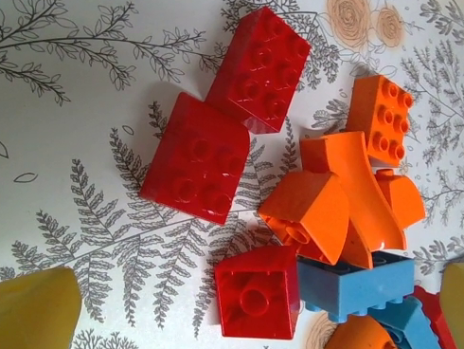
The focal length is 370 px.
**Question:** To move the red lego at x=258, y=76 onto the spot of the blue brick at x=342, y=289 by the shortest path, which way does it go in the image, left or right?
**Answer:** right

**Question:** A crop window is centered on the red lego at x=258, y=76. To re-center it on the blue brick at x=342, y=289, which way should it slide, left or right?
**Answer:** right

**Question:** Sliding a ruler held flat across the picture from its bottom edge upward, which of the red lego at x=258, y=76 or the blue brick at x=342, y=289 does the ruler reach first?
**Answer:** the blue brick

